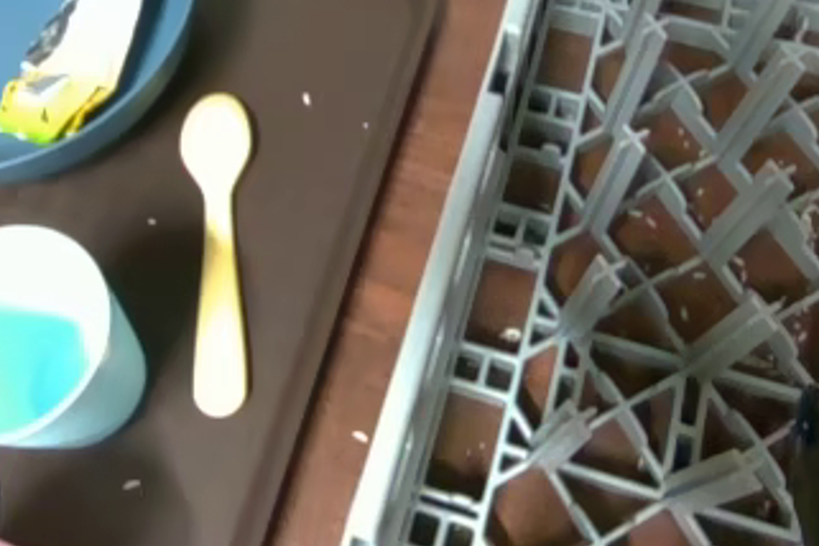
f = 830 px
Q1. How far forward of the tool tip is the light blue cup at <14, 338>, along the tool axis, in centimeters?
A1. 19.7 centimeters

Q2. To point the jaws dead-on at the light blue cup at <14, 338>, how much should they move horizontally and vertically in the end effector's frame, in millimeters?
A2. 145 millimeters to the left / 121 millimeters down

